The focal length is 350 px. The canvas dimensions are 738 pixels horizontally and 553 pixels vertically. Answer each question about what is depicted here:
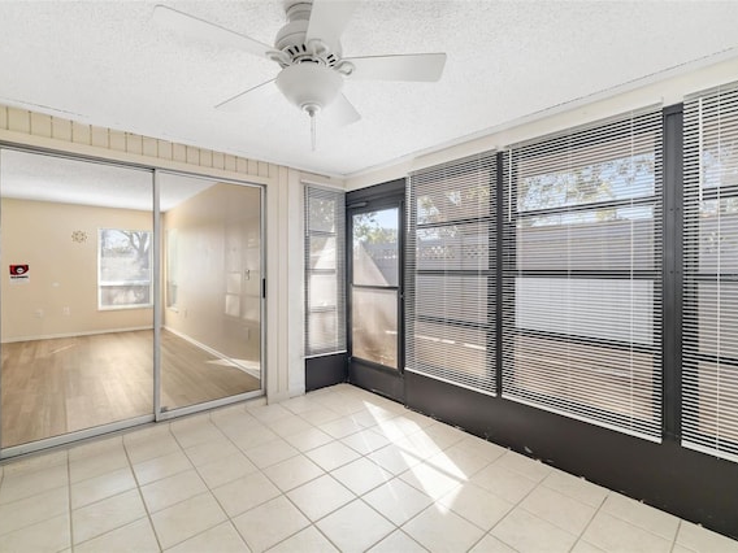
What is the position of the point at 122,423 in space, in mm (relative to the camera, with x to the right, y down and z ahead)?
(-2081, 1244, 2874)

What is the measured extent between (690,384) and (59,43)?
3797 millimetres

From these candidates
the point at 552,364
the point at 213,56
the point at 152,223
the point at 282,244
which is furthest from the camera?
the point at 282,244

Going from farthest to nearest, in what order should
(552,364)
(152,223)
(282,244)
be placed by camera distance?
1. (282,244)
2. (152,223)
3. (552,364)

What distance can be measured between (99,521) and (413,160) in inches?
141

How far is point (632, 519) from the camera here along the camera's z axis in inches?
77.9

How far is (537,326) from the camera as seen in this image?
8.51 ft

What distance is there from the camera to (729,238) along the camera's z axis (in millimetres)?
1859

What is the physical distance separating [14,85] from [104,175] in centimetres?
119

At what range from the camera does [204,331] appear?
189 inches

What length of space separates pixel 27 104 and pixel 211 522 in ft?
9.73

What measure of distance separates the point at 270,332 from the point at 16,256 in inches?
82.6

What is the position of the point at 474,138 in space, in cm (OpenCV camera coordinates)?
(90, -118, 296)

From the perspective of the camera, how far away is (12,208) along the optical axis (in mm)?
2514

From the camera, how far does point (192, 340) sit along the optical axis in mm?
4852

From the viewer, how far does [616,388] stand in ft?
7.32

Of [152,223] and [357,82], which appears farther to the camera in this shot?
[152,223]

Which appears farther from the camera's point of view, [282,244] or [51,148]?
[282,244]

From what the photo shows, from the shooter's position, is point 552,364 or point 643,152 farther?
point 552,364

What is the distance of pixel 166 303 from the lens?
13.5 feet

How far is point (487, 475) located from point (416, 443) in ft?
2.05

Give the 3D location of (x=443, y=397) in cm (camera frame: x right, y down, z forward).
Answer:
(68, 112, 321)

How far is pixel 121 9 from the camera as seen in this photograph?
4.81ft
